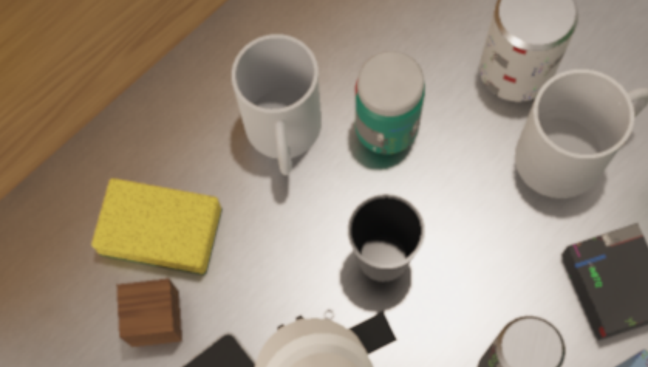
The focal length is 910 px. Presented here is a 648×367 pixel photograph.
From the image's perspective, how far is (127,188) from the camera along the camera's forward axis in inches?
34.47

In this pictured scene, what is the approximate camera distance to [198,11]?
95.4 cm

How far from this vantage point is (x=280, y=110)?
0.816 meters

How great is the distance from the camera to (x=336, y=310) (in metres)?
0.859

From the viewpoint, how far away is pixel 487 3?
97.0 centimetres
